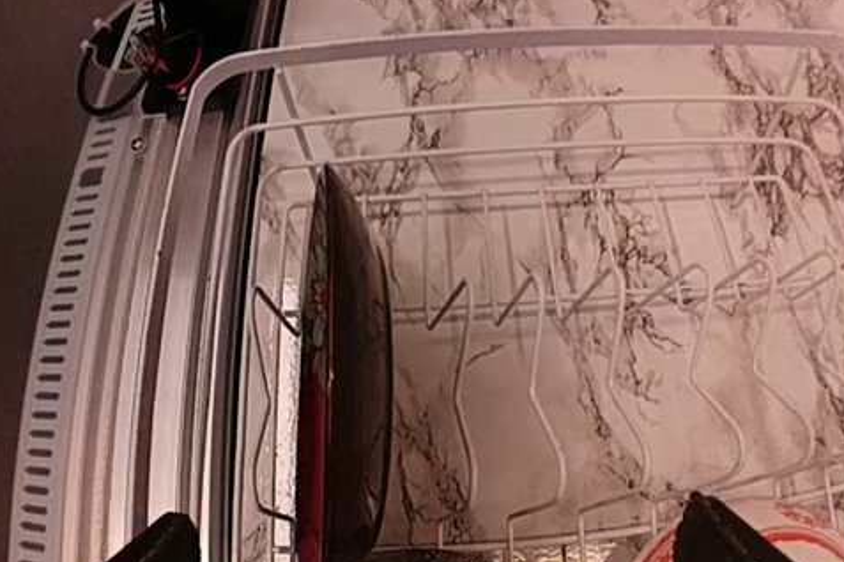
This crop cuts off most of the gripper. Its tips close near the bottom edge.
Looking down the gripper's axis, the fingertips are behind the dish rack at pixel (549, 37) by 19 cm.
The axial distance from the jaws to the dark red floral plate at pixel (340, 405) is 4 cm.
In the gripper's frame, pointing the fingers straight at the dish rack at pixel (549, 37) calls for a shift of 5 cm right and 6 cm up.
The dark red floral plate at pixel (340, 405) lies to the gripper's left.
